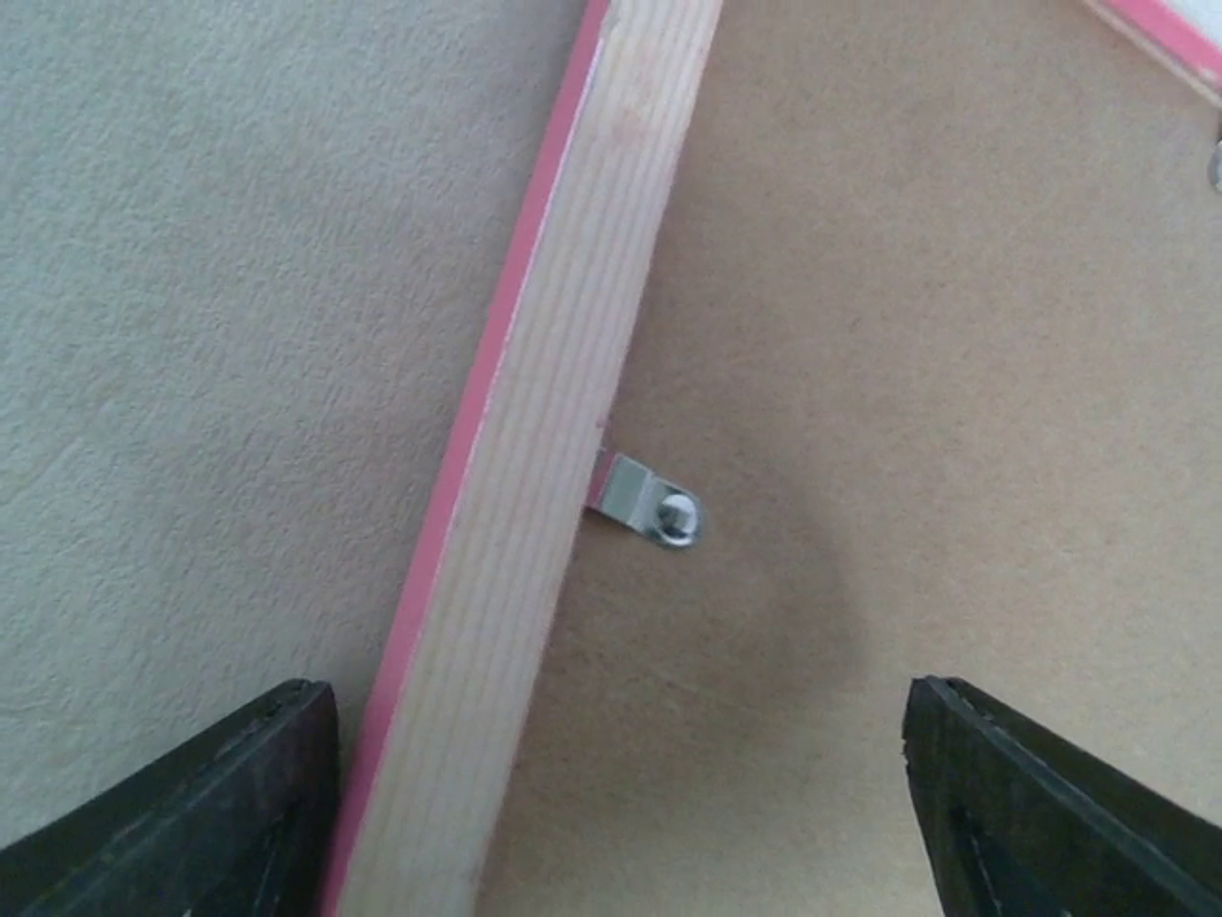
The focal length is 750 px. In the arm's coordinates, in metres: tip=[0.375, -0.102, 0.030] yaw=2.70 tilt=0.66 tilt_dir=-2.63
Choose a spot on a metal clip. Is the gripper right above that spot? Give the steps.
Metal clip: at (631, 495)
Going straight down, the gripper lands at: (577, 696)
Offset right in the picture ≈ 0.008 m
Offset up in the picture ≈ 0.030 m
Picture right, in the arm's axes = (cos(yaw), sin(yaw)) = (cos(2.70), sin(2.70)) = (-0.904, 0.427)
Picture up, in the arm's axes = (-sin(yaw), cos(yaw)) = (-0.427, -0.904)
Move = offset right × picture right + offset up × picture up = 0.008 × (-0.904, 0.427) + 0.030 × (-0.427, -0.904) = (-0.020, -0.024) m
New position = tip + move = (0.375, -0.102) + (-0.020, -0.024) = (0.355, -0.126) m
Length of the move = √((-0.020)² + (-0.024)²) = 0.031 m
Lined up (within 0.02 m)? 0.031 ≥ 0.02, so no
